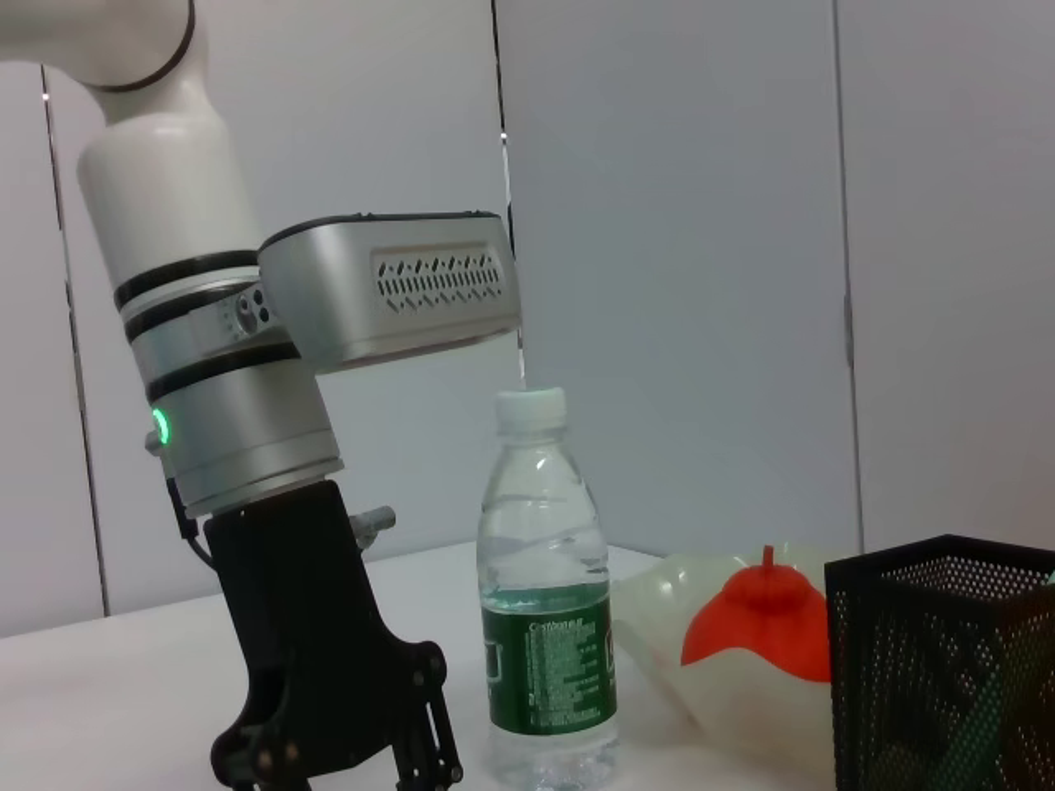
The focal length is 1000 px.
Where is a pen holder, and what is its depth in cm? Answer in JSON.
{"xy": [940, 622], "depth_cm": 32.9}
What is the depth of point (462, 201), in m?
0.938
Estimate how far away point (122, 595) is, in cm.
81.0
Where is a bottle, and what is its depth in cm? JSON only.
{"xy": [539, 544], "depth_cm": 43.2}
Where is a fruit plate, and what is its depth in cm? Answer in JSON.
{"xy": [752, 709], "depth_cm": 44.0}
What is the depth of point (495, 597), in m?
0.438
